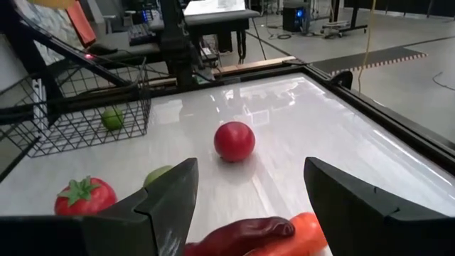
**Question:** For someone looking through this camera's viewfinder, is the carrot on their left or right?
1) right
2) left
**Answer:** 1

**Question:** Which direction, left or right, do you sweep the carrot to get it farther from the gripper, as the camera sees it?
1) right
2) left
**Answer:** 1

